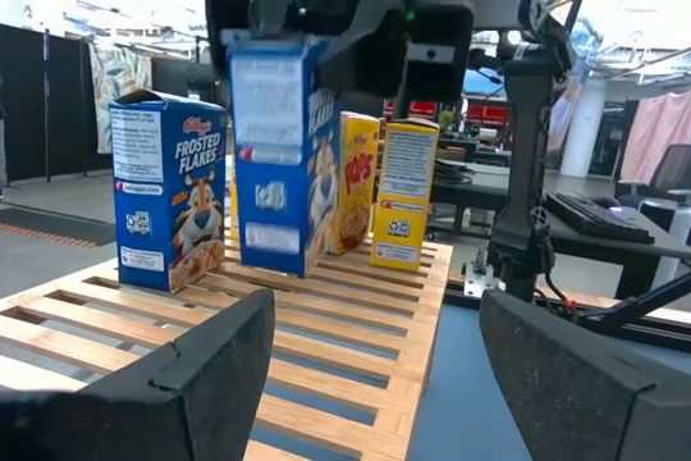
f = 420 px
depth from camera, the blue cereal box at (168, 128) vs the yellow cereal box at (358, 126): closer
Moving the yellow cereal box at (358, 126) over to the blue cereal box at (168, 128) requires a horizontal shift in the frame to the left.
